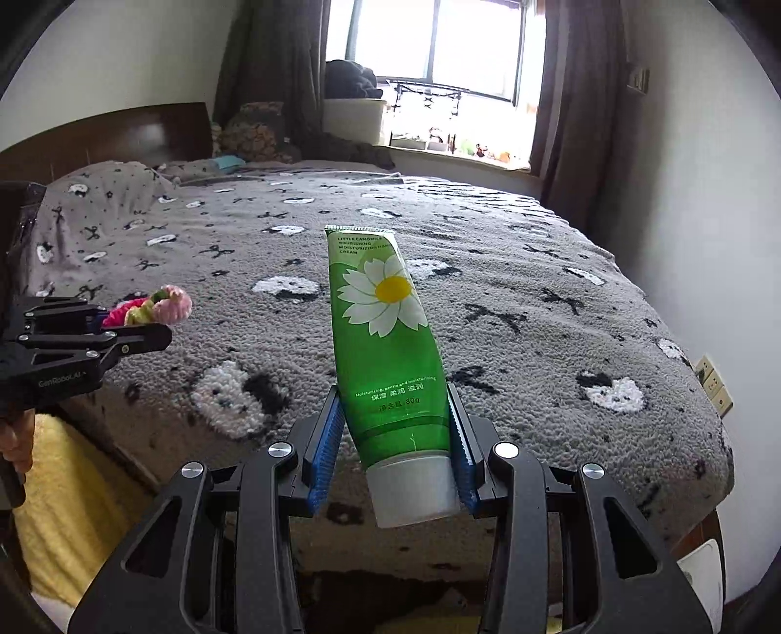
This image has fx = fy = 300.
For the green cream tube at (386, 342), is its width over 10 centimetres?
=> no
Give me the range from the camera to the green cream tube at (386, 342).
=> 4.7 inches
